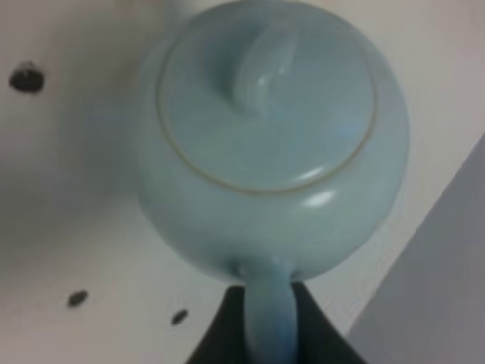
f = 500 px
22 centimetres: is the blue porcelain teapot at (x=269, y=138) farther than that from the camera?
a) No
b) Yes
a)
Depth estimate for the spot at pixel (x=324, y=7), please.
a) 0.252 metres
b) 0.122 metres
a)
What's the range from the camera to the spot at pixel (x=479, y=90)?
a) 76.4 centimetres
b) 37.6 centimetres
b)
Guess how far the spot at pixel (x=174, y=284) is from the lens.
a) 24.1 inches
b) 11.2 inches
b)
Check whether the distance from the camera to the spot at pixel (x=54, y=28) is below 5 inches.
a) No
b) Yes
a)
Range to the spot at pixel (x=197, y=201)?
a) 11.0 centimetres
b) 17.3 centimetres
a)
